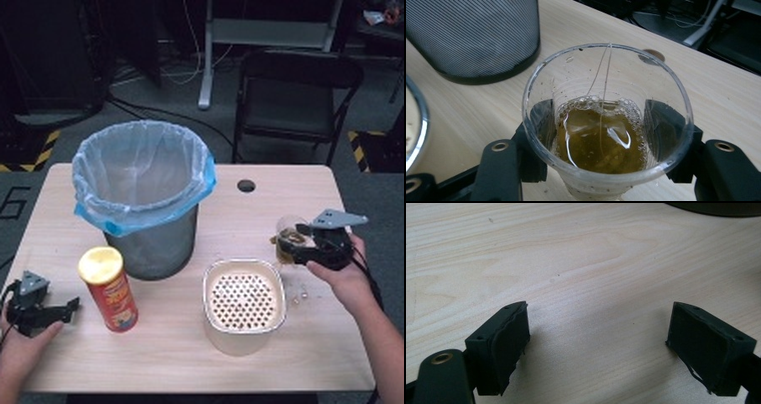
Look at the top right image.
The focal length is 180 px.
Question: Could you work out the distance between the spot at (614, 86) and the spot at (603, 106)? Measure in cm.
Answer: Roughly 2.3 cm.

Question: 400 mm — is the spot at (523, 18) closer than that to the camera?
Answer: Yep.

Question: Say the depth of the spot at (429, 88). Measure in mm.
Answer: Roughly 276 mm.

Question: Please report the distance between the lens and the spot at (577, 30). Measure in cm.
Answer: Roughly 40.0 cm.

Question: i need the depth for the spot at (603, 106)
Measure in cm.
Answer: Roughly 14.8 cm.

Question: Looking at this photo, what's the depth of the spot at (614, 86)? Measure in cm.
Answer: Roughly 13.1 cm.

